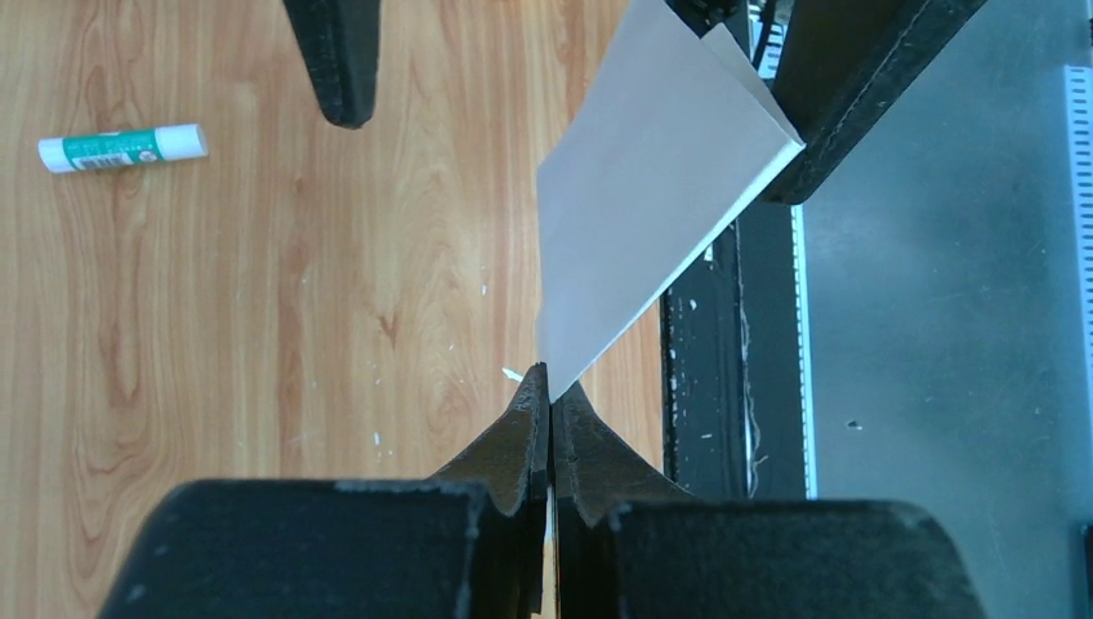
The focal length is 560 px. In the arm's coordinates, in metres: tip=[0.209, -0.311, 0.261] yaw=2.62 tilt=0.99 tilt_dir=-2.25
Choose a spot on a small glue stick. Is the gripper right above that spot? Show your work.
Small glue stick: pixel (172, 142)
Going straight down, the gripper lands at: (470, 367)
Gap right in the picture ≈ -0.185 m
Gap up in the picture ≈ 0.136 m
Picture right, in the arm's axes = (cos(yaw), sin(yaw)) = (cos(2.62), sin(2.62)) = (-0.867, 0.498)
Picture up, in the arm's axes = (-sin(yaw), cos(yaw)) = (-0.498, -0.867)
Move = gap right * picture right + gap up * picture up = -0.185 * (-0.867, 0.498) + 0.136 * (-0.498, -0.867) = (0.093, -0.210) m
New position = tip + move = (0.209, -0.311) + (0.093, -0.210) = (0.302, -0.521) m
Length of the move = sqrt(0.093^2 + (-0.210)^2) = 0.230 m
Lined up (within 0.02 m)? 0.230 >= 0.02, so no
